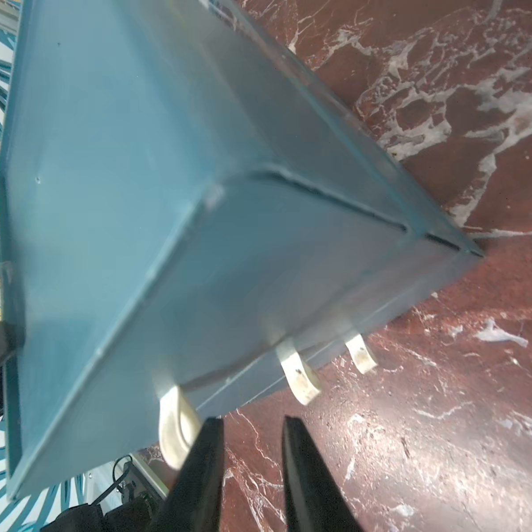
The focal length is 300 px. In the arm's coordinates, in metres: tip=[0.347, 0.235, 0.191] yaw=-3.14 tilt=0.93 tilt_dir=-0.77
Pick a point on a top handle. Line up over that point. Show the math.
Top handle: pixel (175, 428)
Going straight down, the gripper lands at: (420, 360)
Error right in the image ≈ -0.025 m
Error up in the image ≈ -0.002 m
Image right, in the arm's axes = (cos(yaw), sin(yaw)) = (cos(-3.14), sin(-3.14)) = (-1.000, -0.002)
Image up, in the arm's axes = (-sin(yaw), cos(yaw)) = (0.002, -1.000)
Move = error right × image right + error up × image up = -0.025 × (-1.000, -0.002) + (-0.002) × (0.002, -1.000) = (0.025, 0.002) m
Target = tip + move = (0.347, 0.235) + (0.025, 0.002) = (0.372, 0.237) m
Length of the move = √(0.025² + 0.002²) = 0.025 m
Lined up before the move (within 0.02 m)? 0.025 ≥ 0.02, so no
